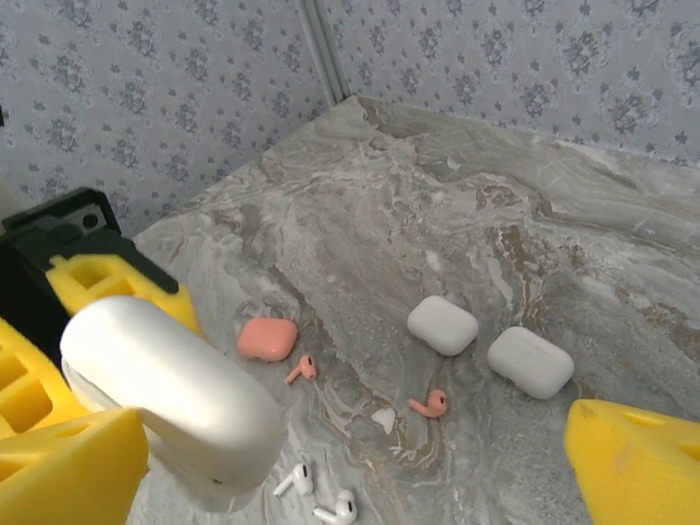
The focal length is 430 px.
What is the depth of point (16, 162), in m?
0.598
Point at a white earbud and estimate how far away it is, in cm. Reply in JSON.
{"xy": [346, 509], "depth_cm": 29.3}
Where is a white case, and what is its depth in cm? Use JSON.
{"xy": [521, 356], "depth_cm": 32.9}
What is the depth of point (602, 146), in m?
0.531
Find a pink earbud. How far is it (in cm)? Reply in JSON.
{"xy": [435, 407], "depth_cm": 33.0}
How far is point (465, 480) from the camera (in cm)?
29.7
